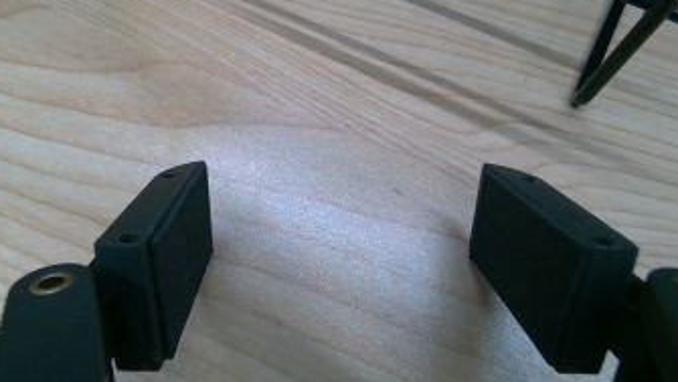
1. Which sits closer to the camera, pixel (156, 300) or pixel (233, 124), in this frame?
pixel (156, 300)
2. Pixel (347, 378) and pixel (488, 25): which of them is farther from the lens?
pixel (488, 25)
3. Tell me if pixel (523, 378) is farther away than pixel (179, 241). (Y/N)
Y
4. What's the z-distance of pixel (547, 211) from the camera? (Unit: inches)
3.0
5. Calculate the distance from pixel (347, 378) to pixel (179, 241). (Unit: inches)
1.9
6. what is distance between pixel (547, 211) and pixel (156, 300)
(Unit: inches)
2.5
